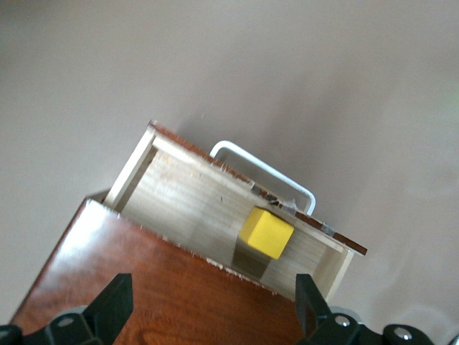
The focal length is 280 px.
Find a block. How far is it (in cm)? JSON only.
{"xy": [267, 233], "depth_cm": 36.1}
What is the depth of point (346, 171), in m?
0.574
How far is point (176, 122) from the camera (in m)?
0.499
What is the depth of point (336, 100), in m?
0.566
